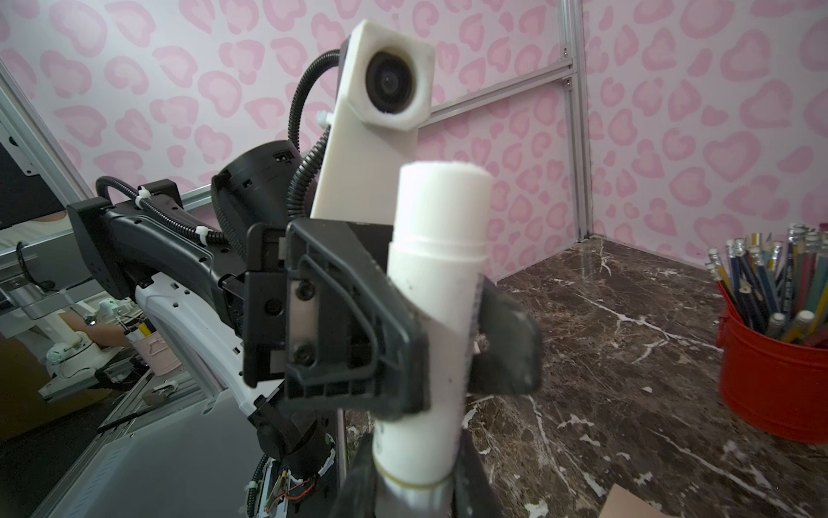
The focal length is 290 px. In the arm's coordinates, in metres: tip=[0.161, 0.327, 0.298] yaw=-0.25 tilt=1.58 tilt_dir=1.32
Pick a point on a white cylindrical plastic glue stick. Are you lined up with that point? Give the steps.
White cylindrical plastic glue stick: pixel (438, 243)
Going straight down, the gripper lands at: (408, 425)
Offset right in the picture ~ 0.025 m
Offset up in the picture ~ -0.002 m
Picture right, in the arm's axes = (cos(yaw), sin(yaw)) = (cos(-0.25), sin(-0.25)) = (0.969, -0.247)
Picture up, in the arm's axes = (-sin(yaw), cos(yaw)) = (0.247, 0.969)
Move = offset right * picture right + offset up * picture up = 0.025 * (0.969, -0.247) + (-0.002) * (0.247, 0.969) = (0.024, -0.008) m
Target = tip + move = (0.161, 0.327) + (0.024, -0.008) = (0.185, 0.319) m
Distance to move = sqrt(0.024**2 + (-0.008)**2) = 0.025 m
Lined up (within 0.02 m)? 0.025 >= 0.02, so no
